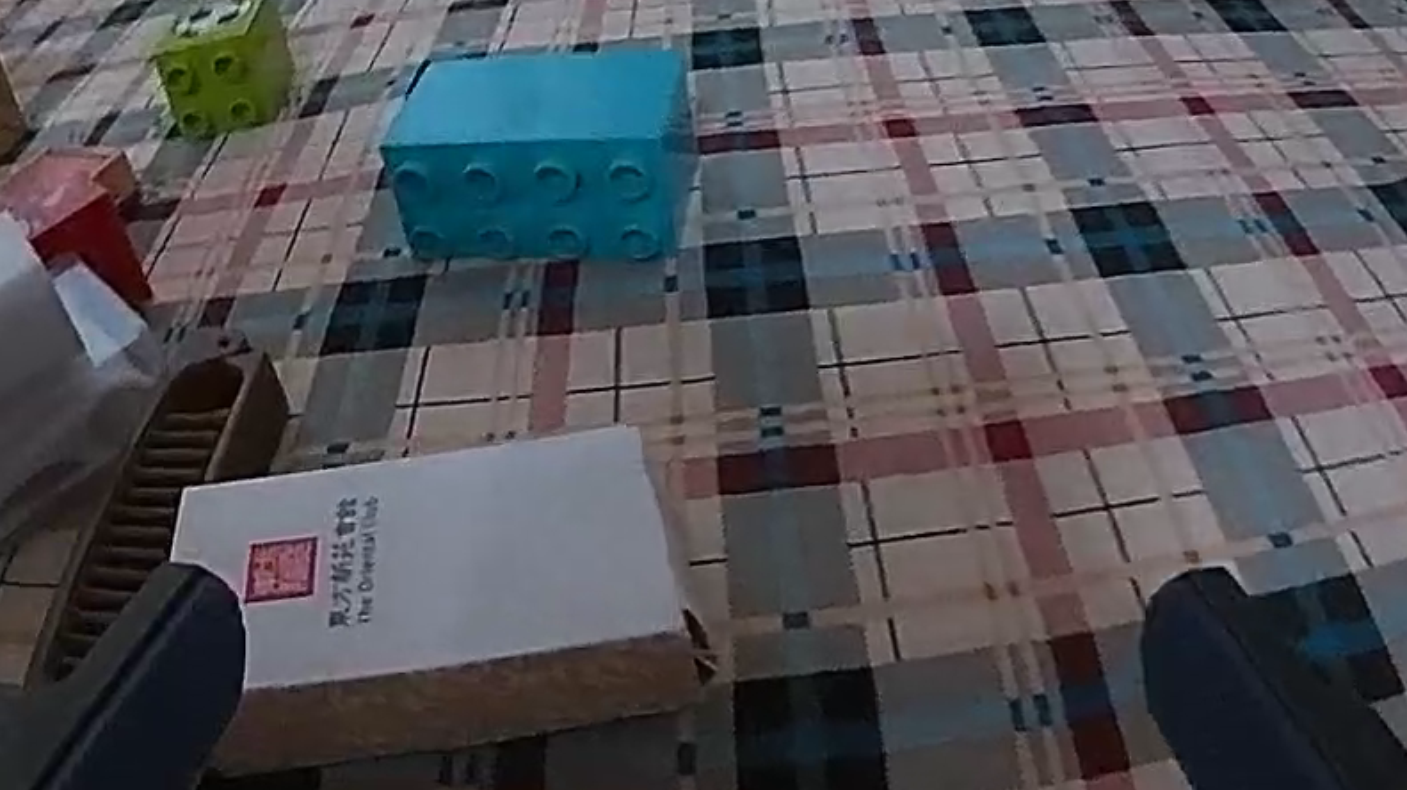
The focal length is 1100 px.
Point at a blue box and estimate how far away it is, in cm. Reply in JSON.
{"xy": [513, 153], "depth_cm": 22.6}
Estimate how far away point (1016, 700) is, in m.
0.146
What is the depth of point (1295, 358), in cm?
19.4
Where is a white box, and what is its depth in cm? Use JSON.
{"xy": [424, 604], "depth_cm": 14.0}
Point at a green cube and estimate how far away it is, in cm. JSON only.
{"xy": [226, 57], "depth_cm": 29.8}
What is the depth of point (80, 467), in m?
0.191
